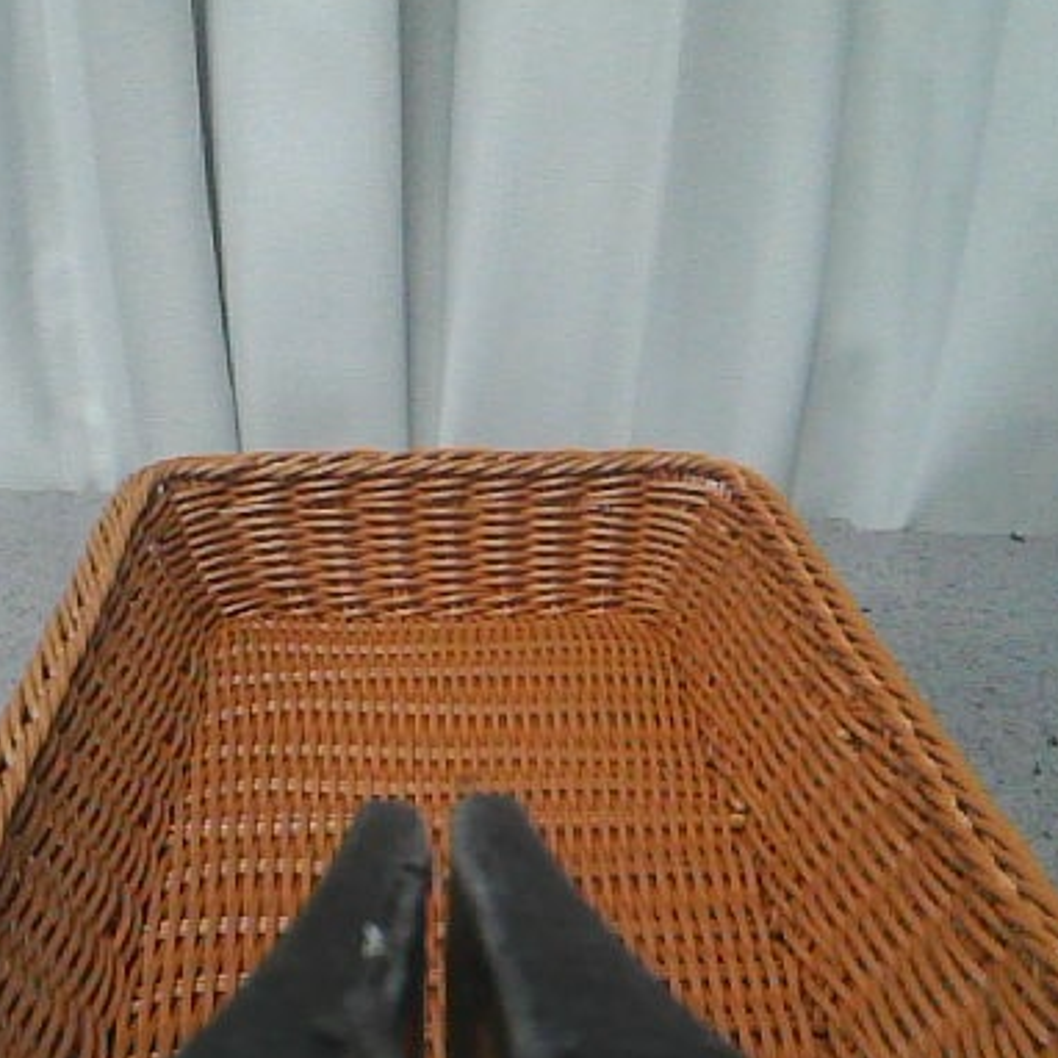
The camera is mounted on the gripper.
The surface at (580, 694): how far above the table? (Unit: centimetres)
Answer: 1.5 cm
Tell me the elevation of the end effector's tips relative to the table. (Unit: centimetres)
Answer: 17.2 cm
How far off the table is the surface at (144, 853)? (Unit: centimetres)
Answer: 1.9 cm
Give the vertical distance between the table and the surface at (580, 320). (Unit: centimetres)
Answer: 9.4 cm
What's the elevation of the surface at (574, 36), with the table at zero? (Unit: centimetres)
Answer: 21.2 cm
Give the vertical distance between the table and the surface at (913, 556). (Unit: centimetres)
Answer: 0.0 cm
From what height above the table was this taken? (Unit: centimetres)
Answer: 25.1 cm
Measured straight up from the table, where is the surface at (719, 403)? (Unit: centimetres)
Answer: 5.7 cm
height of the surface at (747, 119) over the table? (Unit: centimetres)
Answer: 18.1 cm
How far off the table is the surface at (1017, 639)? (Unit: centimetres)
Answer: 0.0 cm
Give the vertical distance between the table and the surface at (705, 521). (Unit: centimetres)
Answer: 5.4 cm
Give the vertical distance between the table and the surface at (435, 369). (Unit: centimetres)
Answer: 6.6 cm
